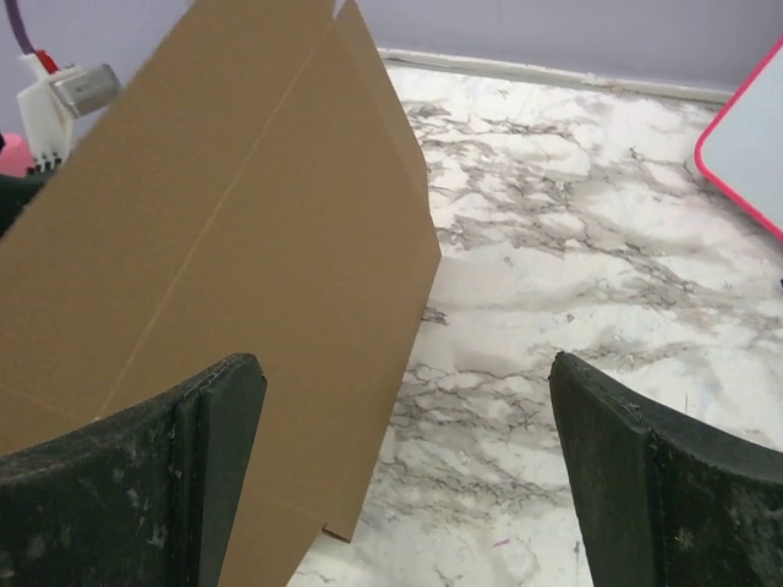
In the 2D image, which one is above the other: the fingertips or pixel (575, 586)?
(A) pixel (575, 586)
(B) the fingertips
(B)
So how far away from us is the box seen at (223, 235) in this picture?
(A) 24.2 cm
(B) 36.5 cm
(A)
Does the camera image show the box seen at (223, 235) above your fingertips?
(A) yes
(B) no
(A)
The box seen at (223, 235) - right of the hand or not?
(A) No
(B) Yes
(A)
